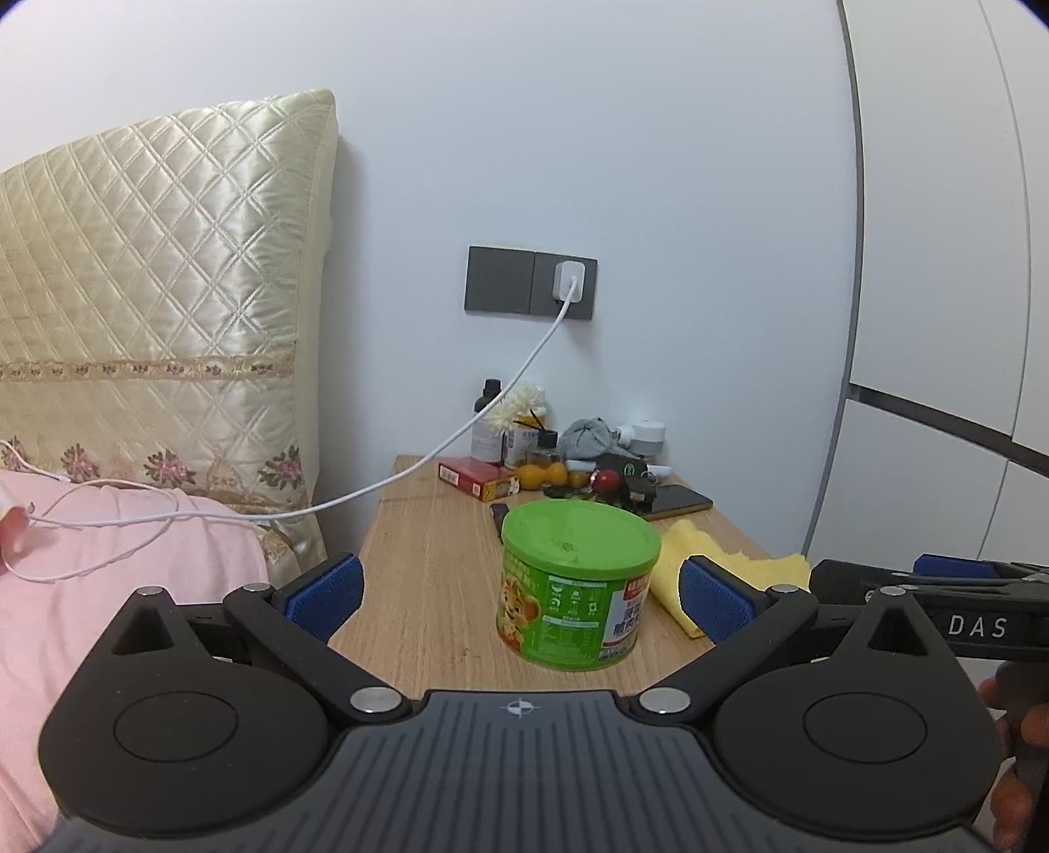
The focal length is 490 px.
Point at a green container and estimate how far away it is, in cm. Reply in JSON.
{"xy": [581, 584], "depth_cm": 26.8}
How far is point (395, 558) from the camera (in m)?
0.40
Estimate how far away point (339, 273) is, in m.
0.59
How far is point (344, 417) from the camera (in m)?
0.65
